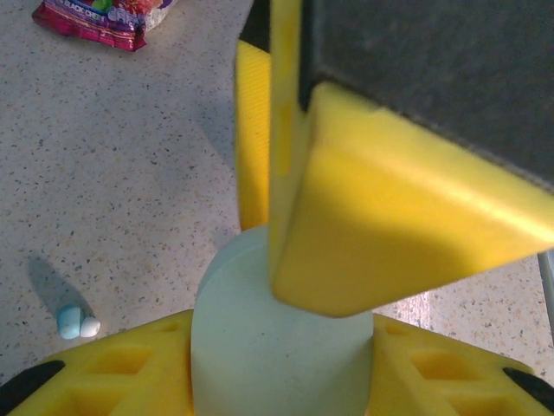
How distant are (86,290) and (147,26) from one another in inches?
10.16

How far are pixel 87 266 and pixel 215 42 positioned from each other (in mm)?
250

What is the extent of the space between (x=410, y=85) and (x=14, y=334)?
275 millimetres

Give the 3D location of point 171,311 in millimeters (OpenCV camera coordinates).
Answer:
(-71, 71, 228)

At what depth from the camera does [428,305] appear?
0.243 meters

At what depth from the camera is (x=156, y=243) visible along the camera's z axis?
0.815 feet

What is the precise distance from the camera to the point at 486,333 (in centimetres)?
23.7

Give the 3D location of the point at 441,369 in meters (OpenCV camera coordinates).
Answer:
(0.032, 0.032, 0.065)

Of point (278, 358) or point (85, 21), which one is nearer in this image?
point (278, 358)

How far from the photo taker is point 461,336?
0.770ft

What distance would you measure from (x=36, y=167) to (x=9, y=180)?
0.021 meters

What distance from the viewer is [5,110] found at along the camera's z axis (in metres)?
0.291

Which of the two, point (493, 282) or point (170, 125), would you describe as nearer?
point (493, 282)

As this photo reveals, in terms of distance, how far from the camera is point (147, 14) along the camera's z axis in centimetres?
32.0

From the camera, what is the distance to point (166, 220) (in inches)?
10.12

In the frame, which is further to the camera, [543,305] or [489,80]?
[543,305]

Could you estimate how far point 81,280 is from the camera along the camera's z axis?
23.3 centimetres

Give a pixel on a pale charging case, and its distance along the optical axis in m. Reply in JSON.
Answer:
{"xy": [260, 347], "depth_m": 0.068}
